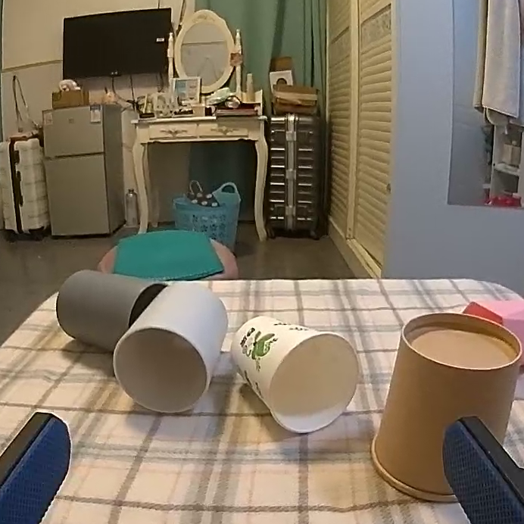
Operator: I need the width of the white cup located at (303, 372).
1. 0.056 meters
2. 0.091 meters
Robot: 2.
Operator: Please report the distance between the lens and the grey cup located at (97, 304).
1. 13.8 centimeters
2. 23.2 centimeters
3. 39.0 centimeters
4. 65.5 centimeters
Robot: 3.
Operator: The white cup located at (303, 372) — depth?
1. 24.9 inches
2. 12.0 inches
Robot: 2.
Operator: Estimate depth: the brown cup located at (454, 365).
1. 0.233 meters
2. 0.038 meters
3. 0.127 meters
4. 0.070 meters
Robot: 1.
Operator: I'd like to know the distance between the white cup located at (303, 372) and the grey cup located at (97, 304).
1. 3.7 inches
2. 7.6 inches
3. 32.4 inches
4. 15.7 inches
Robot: 2.
